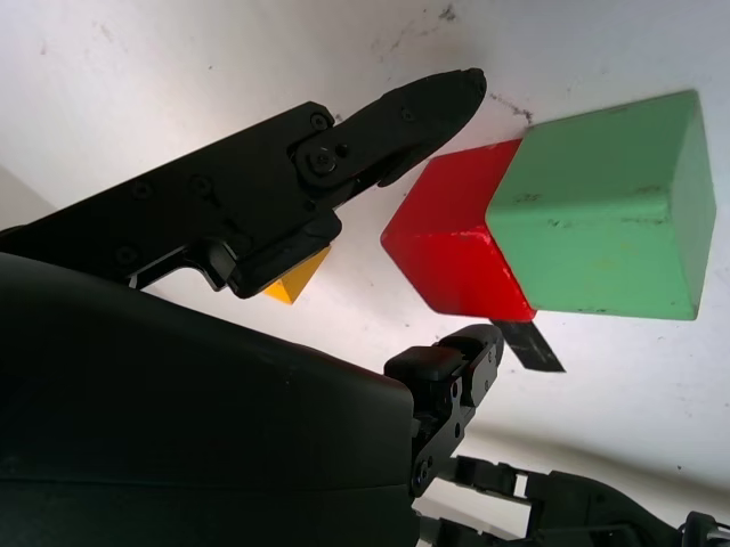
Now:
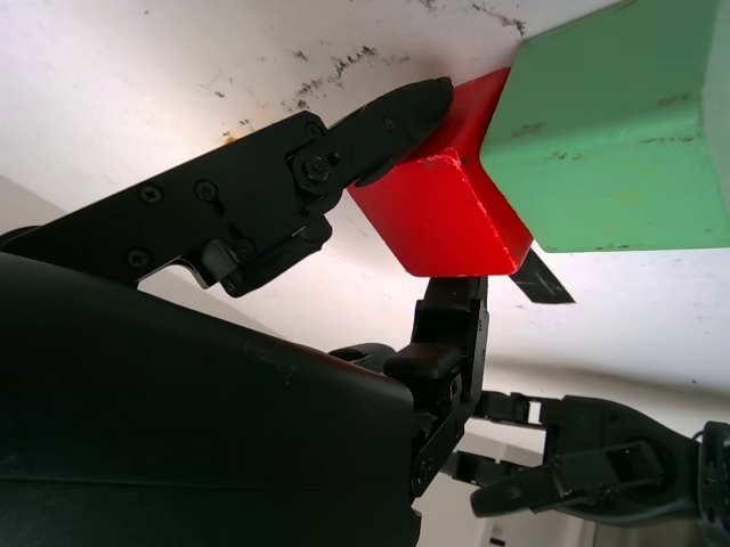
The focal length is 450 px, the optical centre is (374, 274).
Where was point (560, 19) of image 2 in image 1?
[563, 115]
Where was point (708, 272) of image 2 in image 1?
[690, 354]
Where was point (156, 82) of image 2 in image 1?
[203, 125]
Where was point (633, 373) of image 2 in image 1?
[619, 452]
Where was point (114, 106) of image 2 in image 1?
[159, 141]
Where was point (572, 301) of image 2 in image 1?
[562, 370]
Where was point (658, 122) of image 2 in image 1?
[635, 204]
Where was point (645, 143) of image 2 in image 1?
[623, 220]
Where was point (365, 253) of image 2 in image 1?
[369, 303]
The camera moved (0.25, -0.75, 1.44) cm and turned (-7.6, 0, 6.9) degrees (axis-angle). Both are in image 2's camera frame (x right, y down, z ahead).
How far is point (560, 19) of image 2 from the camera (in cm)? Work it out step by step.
In image 1: (563, 115)
Lens distortion: small
Without the rotation = (563, 115) rotated by (7.6, 0, -6.9) degrees = (549, 21)
Parallax in x = 549 − 560 = -11 px
Pixels from centre = 549 − 374 = 175 px
Depth = (focal length × move right − pixels from centre × move ahead) ÷ parallax = (450 × 0.25 − 175 × 1.44) ÷ (-11) = (112.5 − 252) ÷ (-11) = -139.5 ÷ (-11) = 12.7 cm
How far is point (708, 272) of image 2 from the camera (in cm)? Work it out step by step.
In image 1: (690, 354)
Lens distortion: small
Without the rotation = (690, 354) rotated by (7.6, 0, -6.9) degrees = (691, 256)
Parallax in x = 691 − 708 = -17 px
Pixels from centre = 691 − 374 = 317 px
Depth = (focal length × move right − pixels from centre × move ahead) ÷ parallax = (450 × 0.25 − 317 × 1.44) ÷ (-17) = (112.5 − 456.48) ÷ (-17) = -343.98 ÷ (-17) = 20.2 cm
